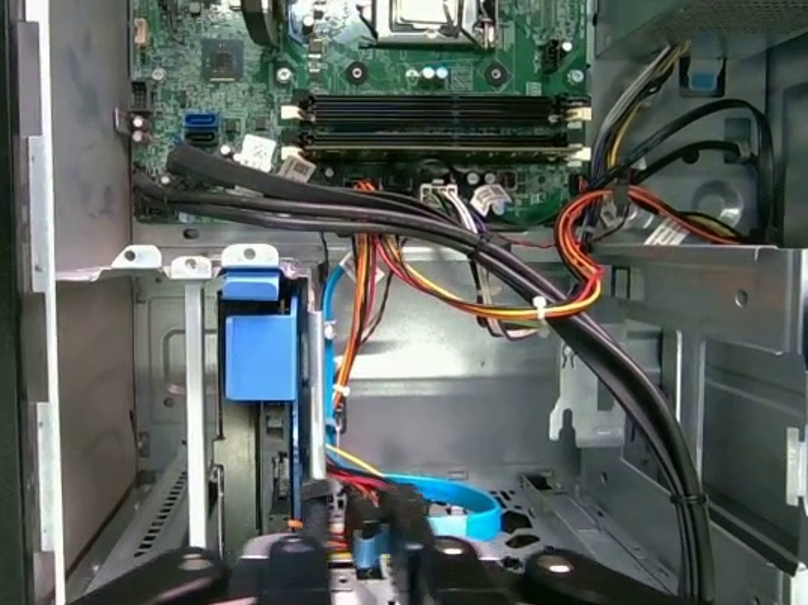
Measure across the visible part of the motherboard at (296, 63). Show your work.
Physical size: about 24.4 cm
Opposite edges: (133, 63), (586, 63)
Apparent size = 586 - 133 = 453 px
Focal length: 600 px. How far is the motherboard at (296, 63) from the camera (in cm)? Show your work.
Distance = focal length * physical size / apparent size = 600 * 24.4 / 453 = 32.3 cm
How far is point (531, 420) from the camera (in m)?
0.347
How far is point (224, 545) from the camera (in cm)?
19.0
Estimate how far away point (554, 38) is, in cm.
32.1
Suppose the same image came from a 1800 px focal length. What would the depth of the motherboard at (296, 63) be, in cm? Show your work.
Distance = focal length * physical size / apparent size = 1800 * 24.4 / 453 = 97.0 cm
